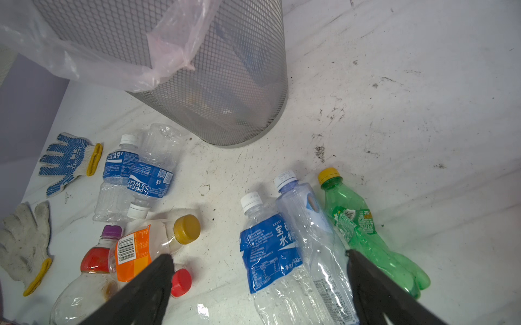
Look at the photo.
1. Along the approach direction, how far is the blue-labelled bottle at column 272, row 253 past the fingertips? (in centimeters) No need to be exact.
9
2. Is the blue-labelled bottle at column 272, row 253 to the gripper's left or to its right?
right
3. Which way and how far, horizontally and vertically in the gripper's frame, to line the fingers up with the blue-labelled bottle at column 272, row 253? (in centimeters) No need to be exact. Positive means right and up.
(2, -12)
